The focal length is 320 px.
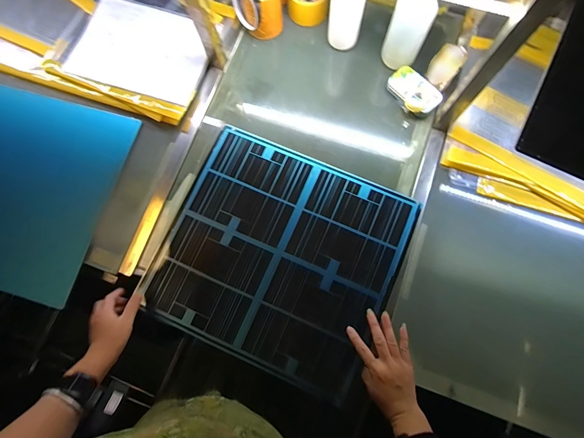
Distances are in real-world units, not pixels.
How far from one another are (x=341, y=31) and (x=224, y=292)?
596 mm

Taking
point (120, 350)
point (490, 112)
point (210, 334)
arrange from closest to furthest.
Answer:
point (120, 350)
point (210, 334)
point (490, 112)

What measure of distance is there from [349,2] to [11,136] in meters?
0.776

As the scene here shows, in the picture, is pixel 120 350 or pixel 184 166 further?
pixel 184 166

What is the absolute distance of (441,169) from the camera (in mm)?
664

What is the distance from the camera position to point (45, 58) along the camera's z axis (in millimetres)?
705

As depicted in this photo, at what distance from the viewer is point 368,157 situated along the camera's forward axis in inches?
26.92

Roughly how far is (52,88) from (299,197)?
61.0 centimetres

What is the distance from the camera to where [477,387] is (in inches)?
24.60

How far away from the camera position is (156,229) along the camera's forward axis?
65.4cm

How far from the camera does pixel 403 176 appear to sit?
2.190 ft

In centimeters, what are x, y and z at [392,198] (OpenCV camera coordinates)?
(20.4, -4.2, 65.1)

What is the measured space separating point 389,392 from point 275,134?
1.746 feet

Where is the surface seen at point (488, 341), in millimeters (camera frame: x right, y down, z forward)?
(397, 247, 648)

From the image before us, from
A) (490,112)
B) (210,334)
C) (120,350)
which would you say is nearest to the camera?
(120,350)

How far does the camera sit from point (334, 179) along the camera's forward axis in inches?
26.16

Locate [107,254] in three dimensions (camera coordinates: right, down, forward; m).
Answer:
(-0.371, 0.072, 0.647)

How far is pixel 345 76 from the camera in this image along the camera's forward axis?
773mm

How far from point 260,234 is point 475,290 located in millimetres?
497

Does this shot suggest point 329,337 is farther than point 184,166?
No

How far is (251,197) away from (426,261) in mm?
498

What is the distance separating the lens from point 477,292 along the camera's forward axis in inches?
28.08

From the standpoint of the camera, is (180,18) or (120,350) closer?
(120,350)
